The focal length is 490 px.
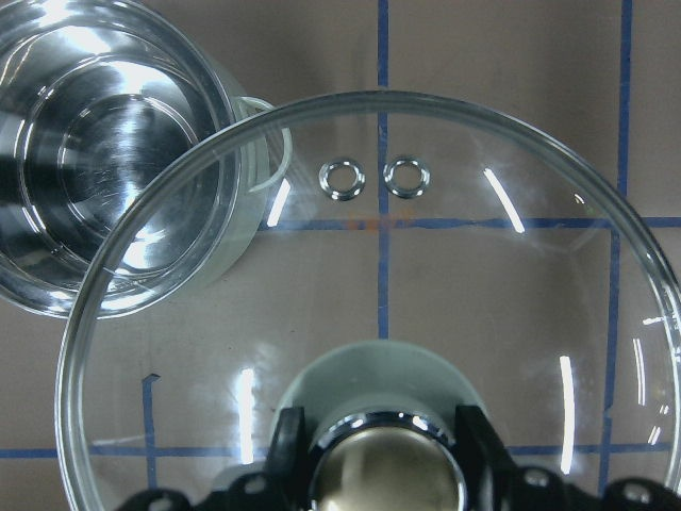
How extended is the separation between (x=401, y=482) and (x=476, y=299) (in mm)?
392

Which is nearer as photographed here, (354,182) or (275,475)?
(275,475)

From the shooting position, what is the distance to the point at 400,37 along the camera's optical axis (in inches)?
18.63

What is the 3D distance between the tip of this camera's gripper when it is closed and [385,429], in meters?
0.04

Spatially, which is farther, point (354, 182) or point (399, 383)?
point (354, 182)

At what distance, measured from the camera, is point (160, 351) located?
1.655 feet

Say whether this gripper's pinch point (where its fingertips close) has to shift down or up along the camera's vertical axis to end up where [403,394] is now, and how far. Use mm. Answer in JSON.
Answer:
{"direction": "up", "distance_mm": 20}

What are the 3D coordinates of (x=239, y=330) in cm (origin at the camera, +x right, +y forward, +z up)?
(-10.9, 50.2, -8.0)

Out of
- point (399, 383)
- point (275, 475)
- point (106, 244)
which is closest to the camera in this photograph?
point (275, 475)

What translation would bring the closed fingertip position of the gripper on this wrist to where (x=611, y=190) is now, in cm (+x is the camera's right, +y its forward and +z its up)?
(8.7, 2.1, 8.3)

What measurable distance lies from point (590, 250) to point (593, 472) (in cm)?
23.5

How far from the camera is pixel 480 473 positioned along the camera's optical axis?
12.7cm

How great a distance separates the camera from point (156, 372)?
506mm

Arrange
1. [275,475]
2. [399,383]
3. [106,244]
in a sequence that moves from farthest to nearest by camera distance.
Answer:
[106,244] > [399,383] > [275,475]

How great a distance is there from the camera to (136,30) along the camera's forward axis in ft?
1.20

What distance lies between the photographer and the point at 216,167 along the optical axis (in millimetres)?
345

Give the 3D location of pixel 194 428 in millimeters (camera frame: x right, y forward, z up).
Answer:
(-158, 509, -183)

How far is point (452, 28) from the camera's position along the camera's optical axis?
472 mm

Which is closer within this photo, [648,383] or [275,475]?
[275,475]

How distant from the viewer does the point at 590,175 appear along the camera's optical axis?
0.18 m

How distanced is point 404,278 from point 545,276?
139 millimetres

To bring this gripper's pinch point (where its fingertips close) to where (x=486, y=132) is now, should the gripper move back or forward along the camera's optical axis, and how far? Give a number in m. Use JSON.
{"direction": "forward", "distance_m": 0.027}

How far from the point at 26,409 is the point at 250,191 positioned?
0.36 metres

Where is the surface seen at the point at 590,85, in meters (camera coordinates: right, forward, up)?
(0.236, 0.476, 0.162)

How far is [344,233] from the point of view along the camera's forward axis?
49.2 cm

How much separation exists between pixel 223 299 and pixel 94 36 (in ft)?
0.84

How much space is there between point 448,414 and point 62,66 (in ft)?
1.40
